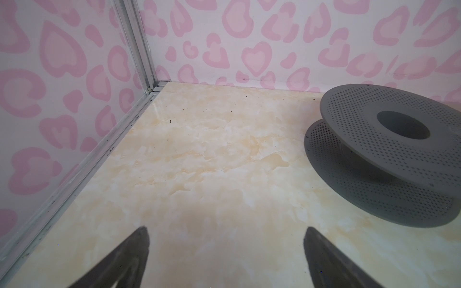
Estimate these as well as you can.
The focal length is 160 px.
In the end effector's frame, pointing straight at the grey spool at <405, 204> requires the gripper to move down.
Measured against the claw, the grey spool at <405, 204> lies right.
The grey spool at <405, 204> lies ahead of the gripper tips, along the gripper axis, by 87 millimeters.
